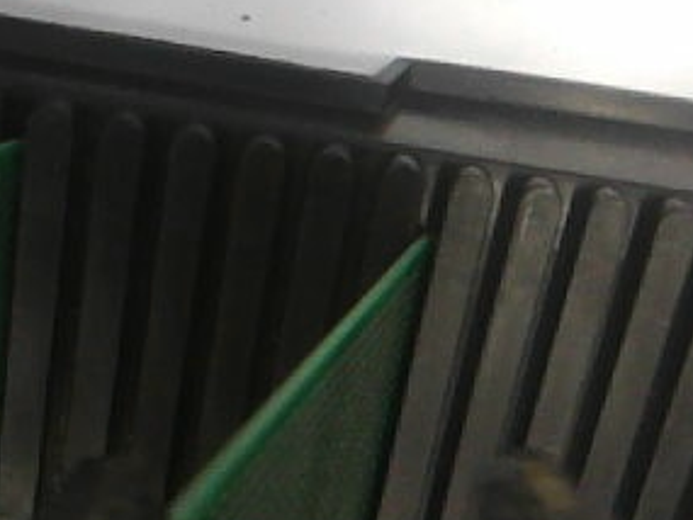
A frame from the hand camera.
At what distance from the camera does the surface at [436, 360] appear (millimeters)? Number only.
170
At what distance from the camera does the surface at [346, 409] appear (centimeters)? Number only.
14.0
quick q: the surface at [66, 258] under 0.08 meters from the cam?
No.
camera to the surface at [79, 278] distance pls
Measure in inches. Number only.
6.6
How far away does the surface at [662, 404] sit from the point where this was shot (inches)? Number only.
6.9
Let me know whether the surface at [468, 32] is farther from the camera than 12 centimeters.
Yes.
